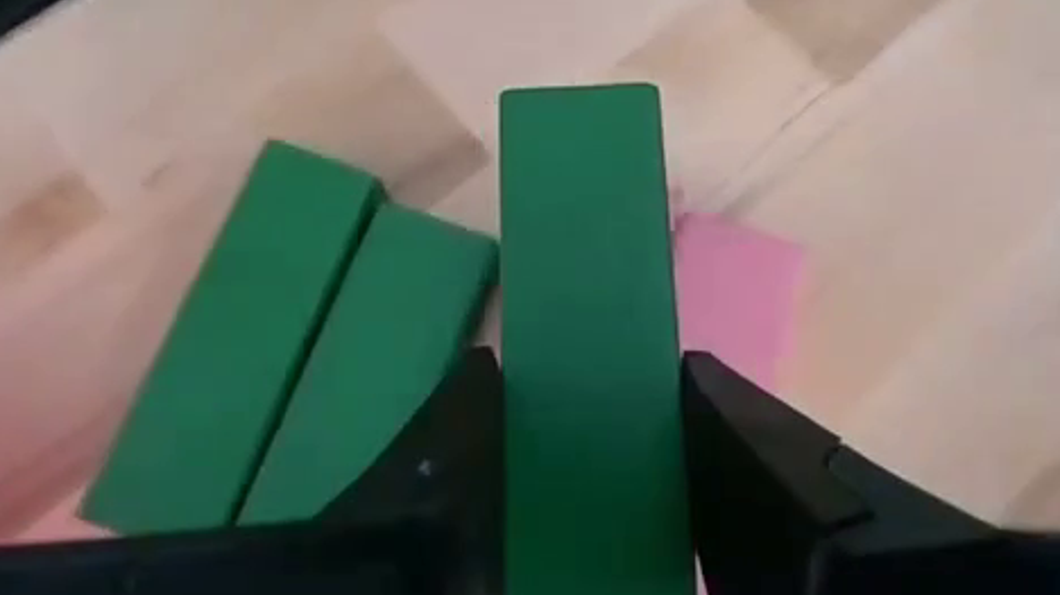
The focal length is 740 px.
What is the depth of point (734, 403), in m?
0.087
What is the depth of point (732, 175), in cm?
15.9
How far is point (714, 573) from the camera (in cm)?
8.4
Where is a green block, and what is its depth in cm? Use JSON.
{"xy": [596, 537], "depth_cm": 8.9}
